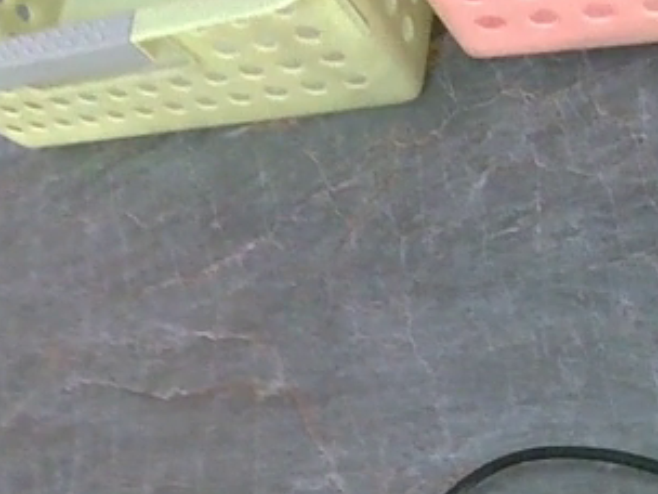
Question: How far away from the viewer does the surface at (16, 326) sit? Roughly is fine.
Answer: 35 centimeters

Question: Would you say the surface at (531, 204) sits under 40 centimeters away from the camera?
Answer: yep

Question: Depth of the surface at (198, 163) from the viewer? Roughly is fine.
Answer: 33 centimeters

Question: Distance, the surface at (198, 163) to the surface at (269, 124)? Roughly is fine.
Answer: 3 centimeters

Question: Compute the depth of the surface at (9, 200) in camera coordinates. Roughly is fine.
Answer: 38 centimeters

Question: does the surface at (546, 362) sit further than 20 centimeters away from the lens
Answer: yep

